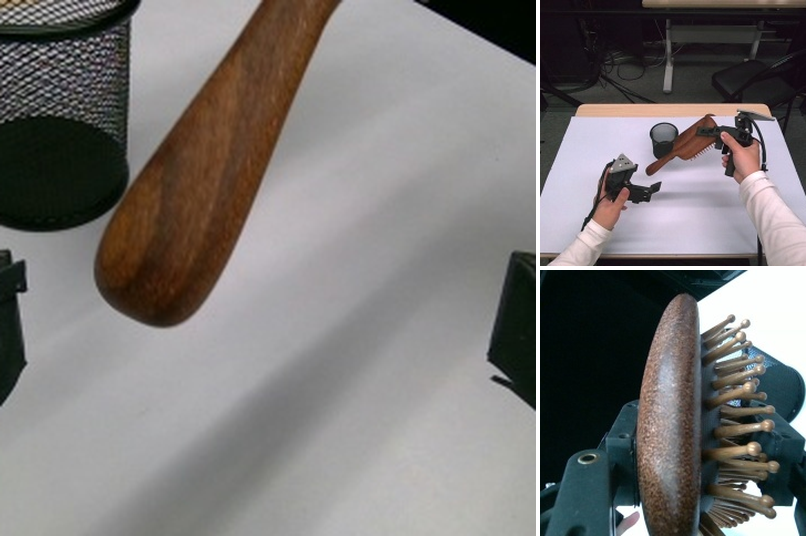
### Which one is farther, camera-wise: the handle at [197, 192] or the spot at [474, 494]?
the spot at [474, 494]

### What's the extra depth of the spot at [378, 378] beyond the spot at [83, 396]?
3.7 centimeters

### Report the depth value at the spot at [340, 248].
25.9 centimeters

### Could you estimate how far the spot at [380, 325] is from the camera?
23.4 centimeters

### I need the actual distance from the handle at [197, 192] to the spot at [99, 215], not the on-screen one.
14.1 centimeters

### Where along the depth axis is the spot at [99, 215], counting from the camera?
23.4 centimeters

